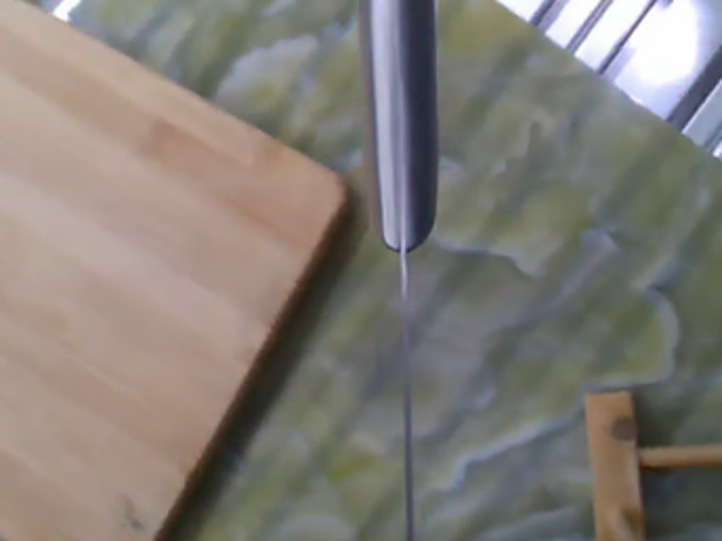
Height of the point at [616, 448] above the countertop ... 16 mm
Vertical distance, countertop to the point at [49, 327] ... 15 mm
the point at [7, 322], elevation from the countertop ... 15 mm
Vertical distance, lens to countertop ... 451 mm
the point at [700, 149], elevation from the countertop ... 0 mm
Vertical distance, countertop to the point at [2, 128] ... 15 mm
